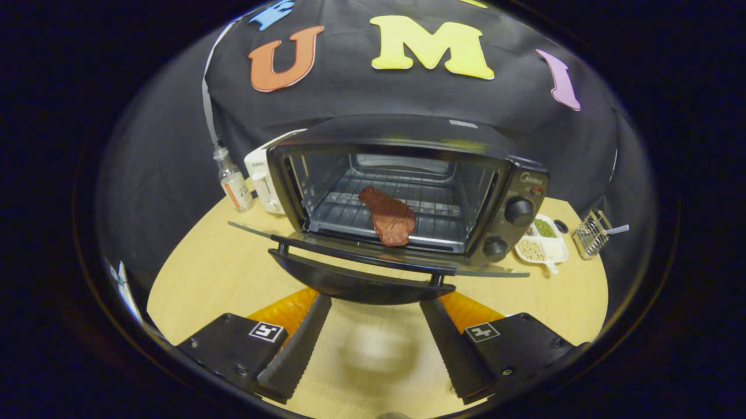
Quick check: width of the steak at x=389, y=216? The span of the steak at x=389, y=216 from edge to edge is 60 mm.
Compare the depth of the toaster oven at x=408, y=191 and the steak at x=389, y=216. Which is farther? Depth comparison of the toaster oven at x=408, y=191 and the steak at x=389, y=216: the farther is the toaster oven.
